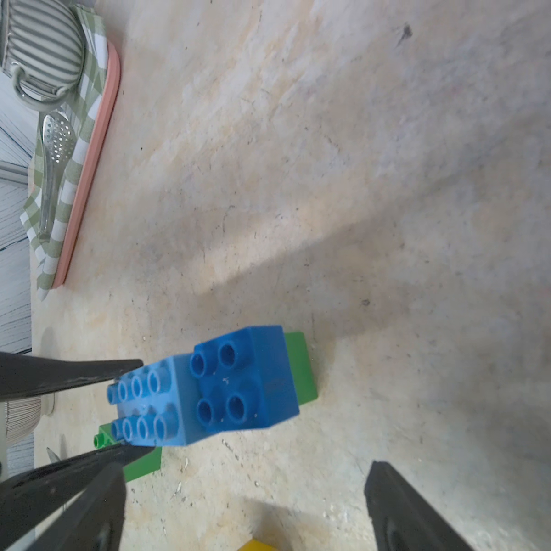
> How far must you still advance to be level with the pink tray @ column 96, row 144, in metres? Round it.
It's 0.31 metres.
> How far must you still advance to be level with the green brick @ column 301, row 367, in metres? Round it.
It's 0.05 metres.
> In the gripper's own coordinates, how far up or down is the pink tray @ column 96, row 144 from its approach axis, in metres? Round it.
The gripper should go 0.07 metres up.
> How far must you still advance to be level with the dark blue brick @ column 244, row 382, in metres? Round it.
It's 0.02 metres.
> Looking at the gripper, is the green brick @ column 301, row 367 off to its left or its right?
Right, I think.
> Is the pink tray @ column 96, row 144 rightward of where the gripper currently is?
Nope
